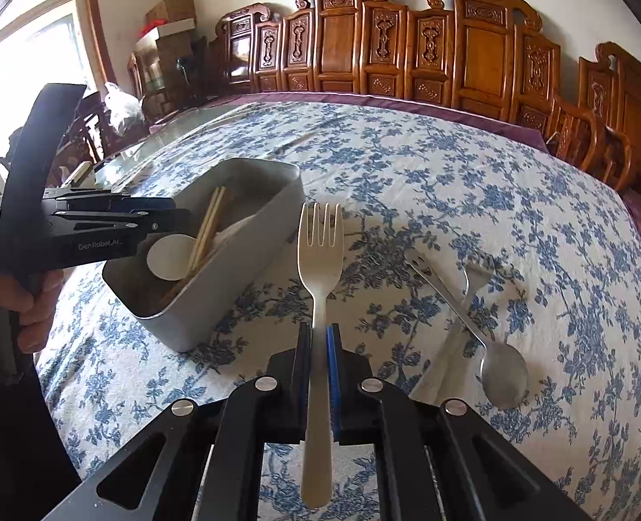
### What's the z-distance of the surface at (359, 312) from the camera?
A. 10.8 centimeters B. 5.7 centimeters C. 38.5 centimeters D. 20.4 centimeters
D

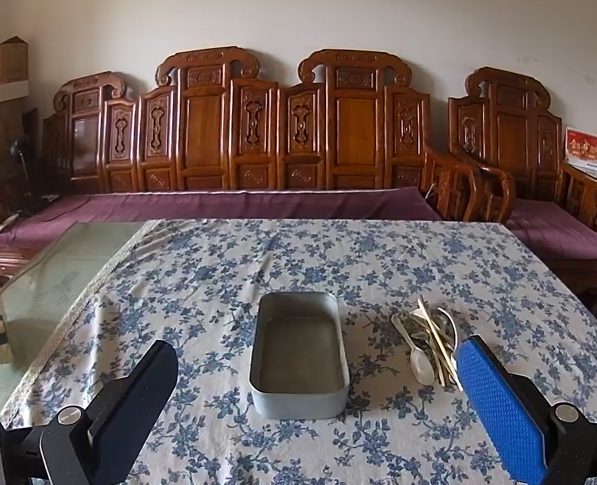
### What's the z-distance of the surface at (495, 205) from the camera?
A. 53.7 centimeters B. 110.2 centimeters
B

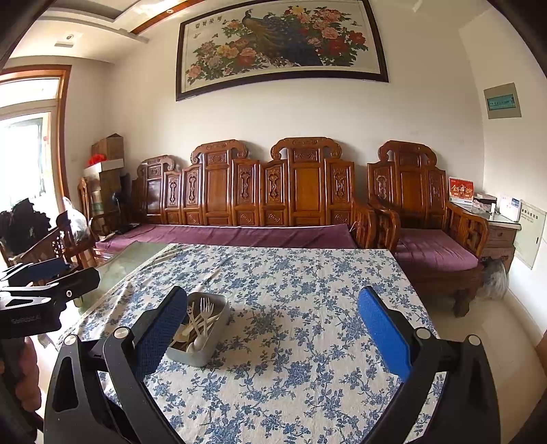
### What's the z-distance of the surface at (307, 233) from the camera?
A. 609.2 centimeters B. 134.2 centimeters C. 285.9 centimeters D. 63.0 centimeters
B

